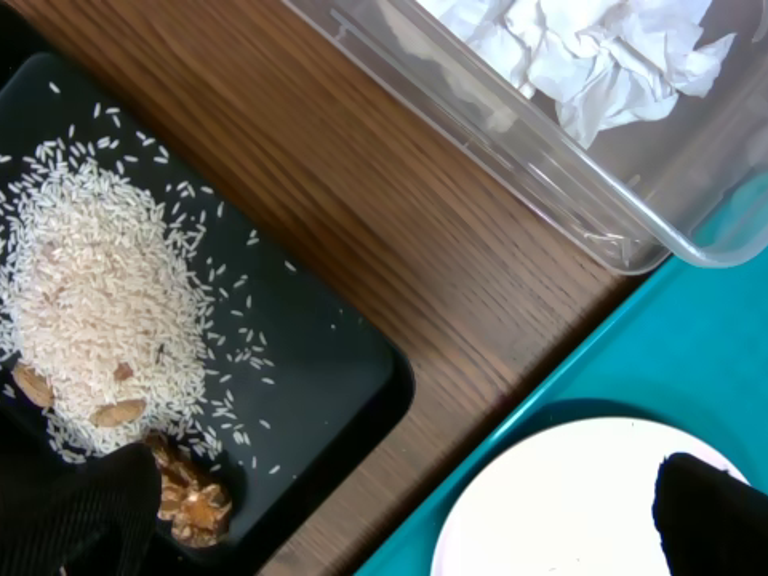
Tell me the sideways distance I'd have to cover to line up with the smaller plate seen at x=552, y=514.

80 millimetres to the right

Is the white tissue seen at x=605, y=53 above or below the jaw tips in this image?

above

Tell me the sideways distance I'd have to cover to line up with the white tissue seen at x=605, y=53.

87 millimetres to the right

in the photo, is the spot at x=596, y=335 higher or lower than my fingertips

higher

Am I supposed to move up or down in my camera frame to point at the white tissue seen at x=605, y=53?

up

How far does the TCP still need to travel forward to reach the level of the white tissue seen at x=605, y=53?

182 millimetres

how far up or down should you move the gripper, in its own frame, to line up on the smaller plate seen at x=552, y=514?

167 millimetres down

